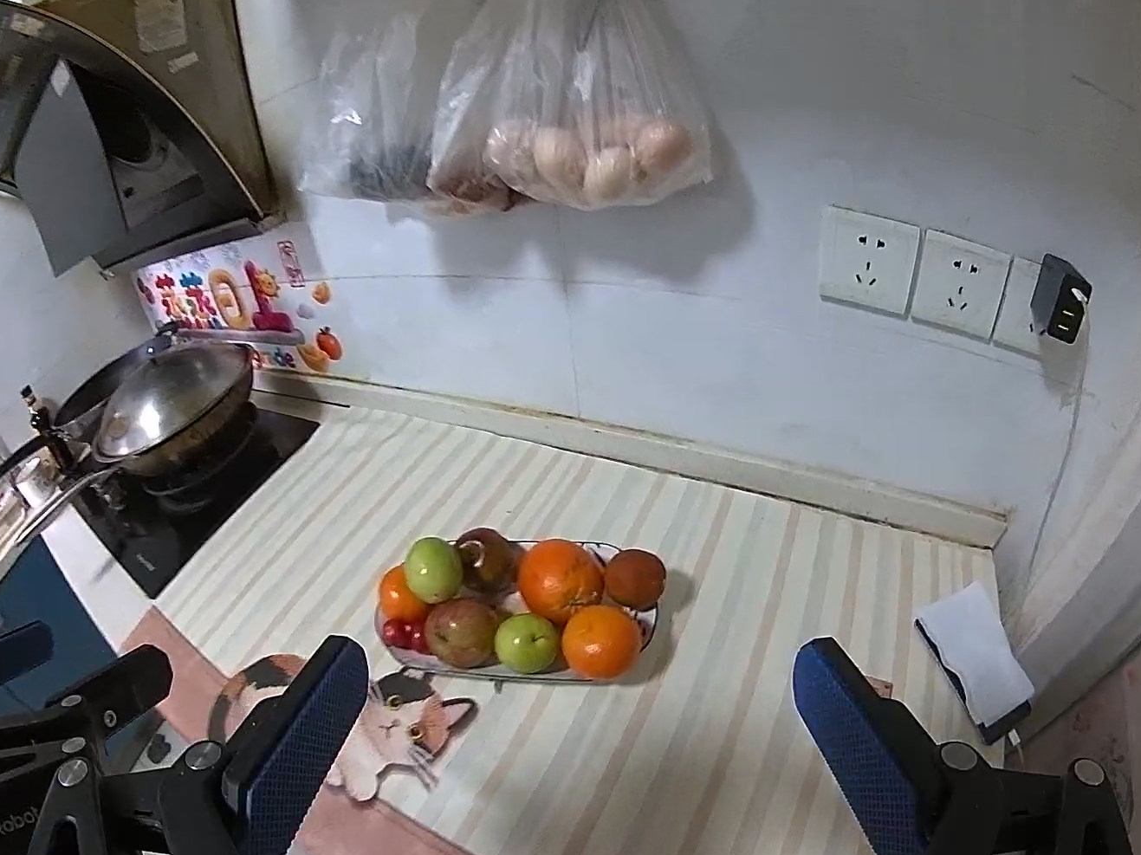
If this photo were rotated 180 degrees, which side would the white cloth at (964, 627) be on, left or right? Left
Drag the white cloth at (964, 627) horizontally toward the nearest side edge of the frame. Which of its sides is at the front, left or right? Right
